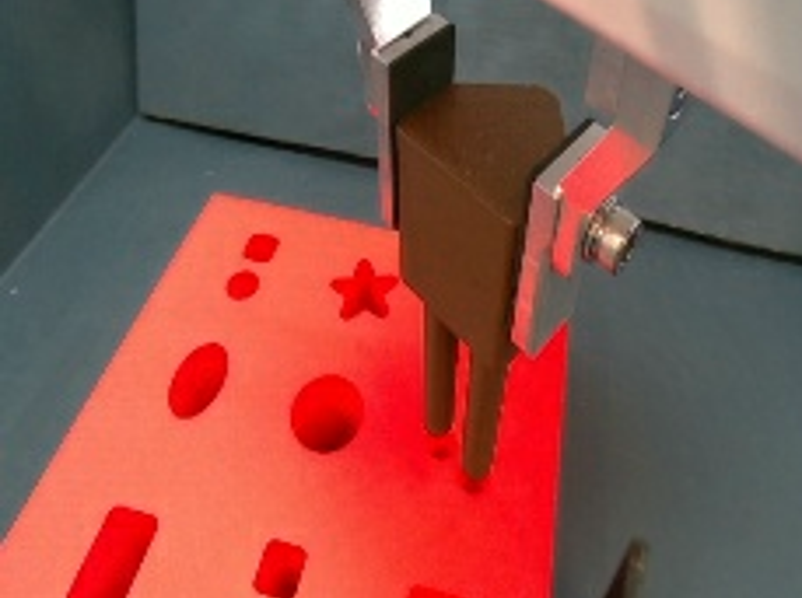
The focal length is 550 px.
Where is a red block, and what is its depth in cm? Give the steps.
Position in the image: (246, 568)
Opposite edges: (41, 485), (554, 522)
Size in pixels = √((554 - 41)² + (522 - 485)²) = 514 px
True size ≈ 23.0 cm
Depth = focal length · true size / size in pixels = 550 · 23.0 / 514 = 24.6 cm
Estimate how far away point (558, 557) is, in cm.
28.6
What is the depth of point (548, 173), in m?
0.109
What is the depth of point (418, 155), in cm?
12.9
